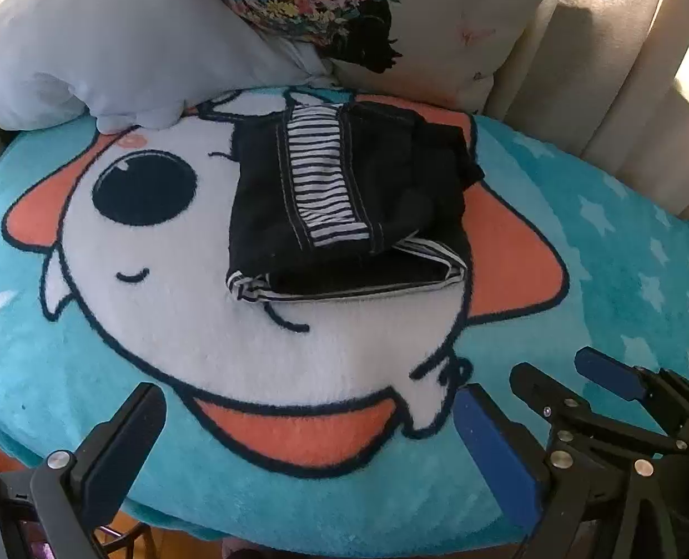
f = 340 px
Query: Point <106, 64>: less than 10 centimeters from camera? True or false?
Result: False
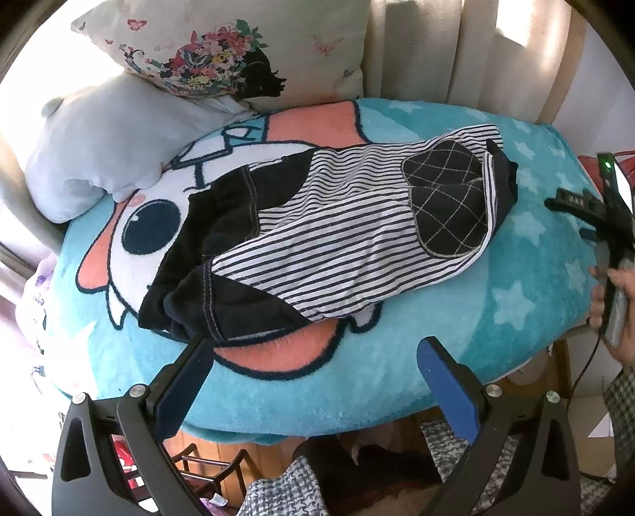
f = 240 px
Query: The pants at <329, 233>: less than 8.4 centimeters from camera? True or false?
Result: False
